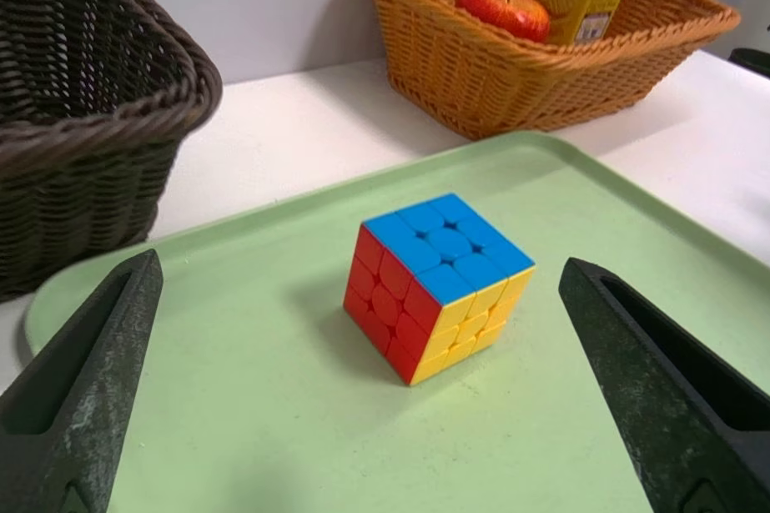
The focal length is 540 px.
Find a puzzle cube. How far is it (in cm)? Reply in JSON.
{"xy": [439, 274], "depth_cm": 21.5}
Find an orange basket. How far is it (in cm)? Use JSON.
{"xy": [495, 82], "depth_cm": 35.5}
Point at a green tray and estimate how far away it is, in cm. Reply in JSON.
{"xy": [305, 468], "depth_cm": 20.9}
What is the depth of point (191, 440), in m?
0.21
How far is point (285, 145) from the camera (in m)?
0.38
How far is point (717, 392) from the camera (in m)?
0.08
